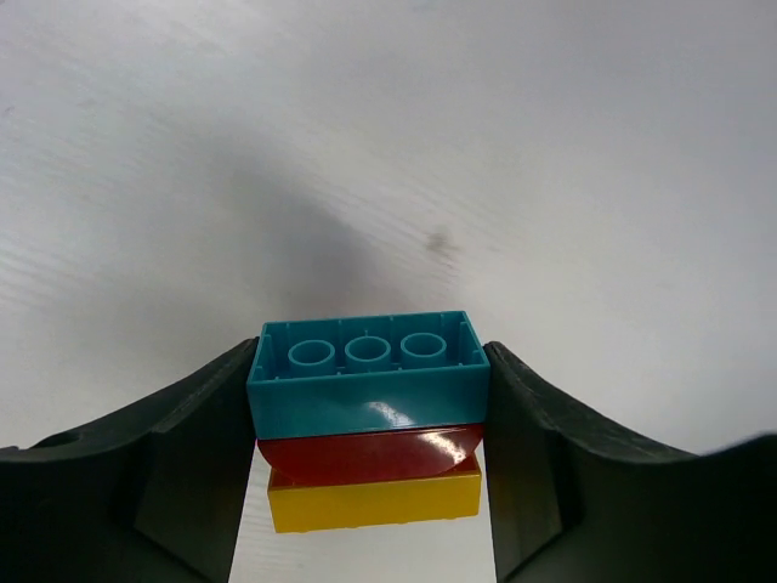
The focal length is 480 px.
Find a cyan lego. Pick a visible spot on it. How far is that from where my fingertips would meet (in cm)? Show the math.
Where the fingertips would meet: at (366, 353), depth ≈ 14.9 cm
Cyan lego: at (403, 371), depth ≈ 12.1 cm
Forward = object depth - fingertip depth = 12.1 - 14.9 = -2.8 cm
Right of the fingertips ≈ 1.1 cm
Down from the fingertips ≈ 0.1 cm
Total distance = sqrt(forward^2 + right^2 + down^2) = sqrt((-2.8)^2 + 1.1^2 + 0.1^2) = 3.0 cm
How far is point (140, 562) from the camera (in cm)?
7.6
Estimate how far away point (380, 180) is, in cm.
17.8
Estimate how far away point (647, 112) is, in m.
0.206
